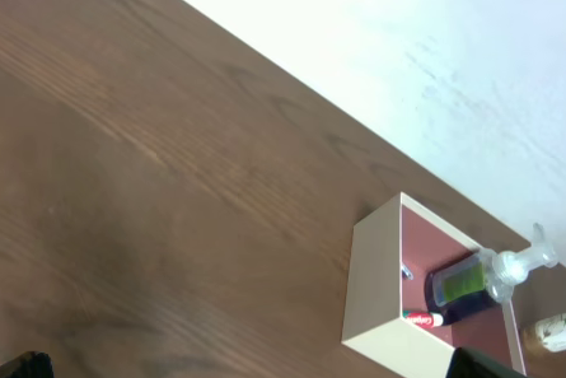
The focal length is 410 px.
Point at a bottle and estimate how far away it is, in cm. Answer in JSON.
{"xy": [471, 285], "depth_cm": 52.6}
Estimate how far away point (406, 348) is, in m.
0.447
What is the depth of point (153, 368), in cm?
36.0
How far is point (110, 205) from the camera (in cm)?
41.9
